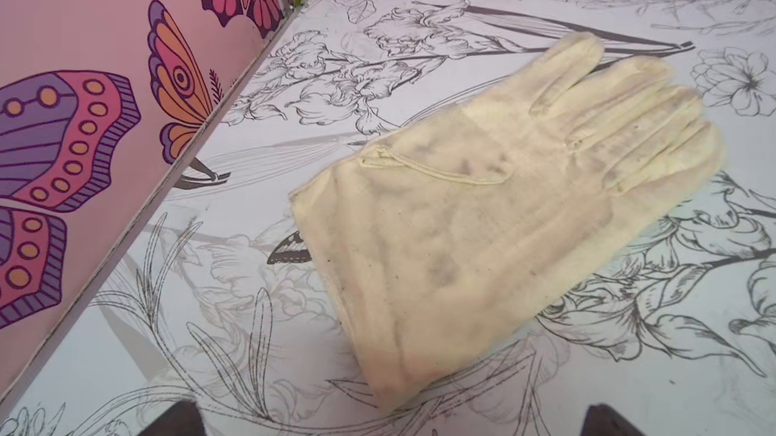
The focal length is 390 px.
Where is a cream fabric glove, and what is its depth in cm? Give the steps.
Pixel: (487, 237)
Edge pixels: (334, 305), (691, 88)
Apparent size = sqrt((691 - 334)**2 + (305 - 88)**2) = 418 px
Actual size ~ 22.8 cm
Distance = focal length * actual size / apparent size = 390 * 22.8 / 418 = 21.3 cm
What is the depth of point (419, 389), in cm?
16.1
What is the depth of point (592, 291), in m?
0.180
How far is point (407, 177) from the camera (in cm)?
22.9
